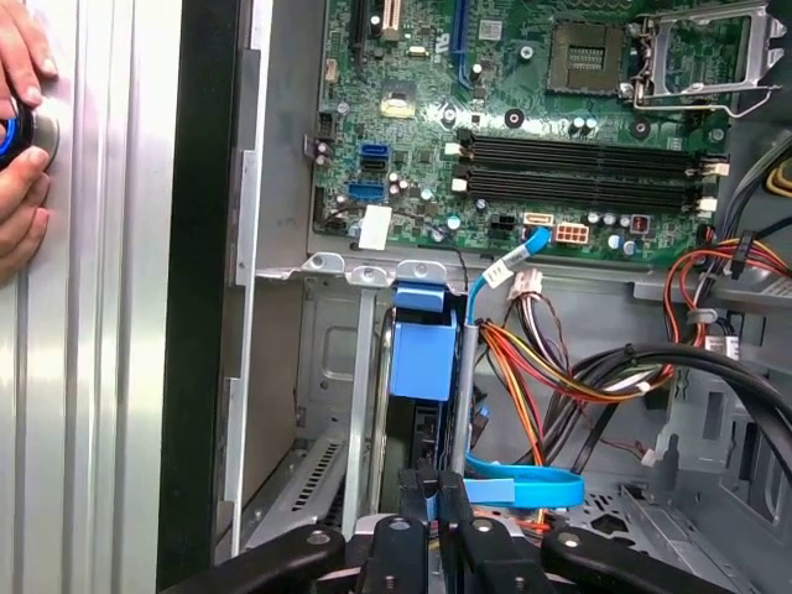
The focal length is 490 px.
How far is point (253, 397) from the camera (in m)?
0.236
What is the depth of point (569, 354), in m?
0.317
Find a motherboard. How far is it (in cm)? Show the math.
Pixel: (483, 118)
Edges: (320, 109), (727, 137)
Span in pixels = √((727 − 320)² + (137 − 109)²) = 408 px
Physical span ≈ 24.5 cm
Distance from the camera = focal length × physical span ÷ span in pixels = 490 × 24.5 ÷ 408 = 29.4 cm
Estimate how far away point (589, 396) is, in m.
0.251
